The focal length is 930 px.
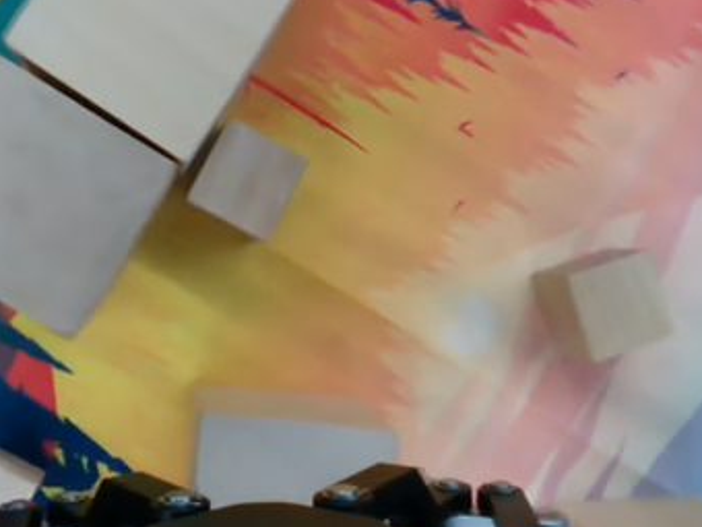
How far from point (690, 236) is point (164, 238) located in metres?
0.19

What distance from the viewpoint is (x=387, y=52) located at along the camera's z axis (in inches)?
13.04

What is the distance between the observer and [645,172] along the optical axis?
351 millimetres

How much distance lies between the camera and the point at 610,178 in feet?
1.14

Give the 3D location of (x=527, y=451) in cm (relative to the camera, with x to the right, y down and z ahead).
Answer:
(6.3, 6.7, 34.4)

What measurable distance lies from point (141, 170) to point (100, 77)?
0.094 ft

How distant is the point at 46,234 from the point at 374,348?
128 mm

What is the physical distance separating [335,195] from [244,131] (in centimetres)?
4.9

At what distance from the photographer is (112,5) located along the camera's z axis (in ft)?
0.84

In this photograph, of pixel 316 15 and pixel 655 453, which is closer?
pixel 316 15

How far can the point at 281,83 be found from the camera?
32.4 cm

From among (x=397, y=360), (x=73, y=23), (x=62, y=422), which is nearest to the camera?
(x=73, y=23)

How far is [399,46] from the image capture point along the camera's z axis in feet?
1.09

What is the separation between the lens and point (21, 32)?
25.1 centimetres

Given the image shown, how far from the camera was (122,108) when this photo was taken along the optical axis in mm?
258

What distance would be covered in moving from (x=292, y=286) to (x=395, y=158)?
2.30 inches

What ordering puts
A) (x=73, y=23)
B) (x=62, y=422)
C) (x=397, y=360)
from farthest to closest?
(x=397, y=360) → (x=62, y=422) → (x=73, y=23)

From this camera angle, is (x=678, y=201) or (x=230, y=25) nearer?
(x=230, y=25)

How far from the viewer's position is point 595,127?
0.35m

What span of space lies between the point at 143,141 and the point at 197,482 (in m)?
0.10

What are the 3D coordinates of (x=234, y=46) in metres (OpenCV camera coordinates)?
(-0.033, -0.062, 0.263)

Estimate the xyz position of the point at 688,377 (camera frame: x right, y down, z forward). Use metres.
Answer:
(0.123, 0.041, 0.356)

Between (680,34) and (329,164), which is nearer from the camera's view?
(329,164)
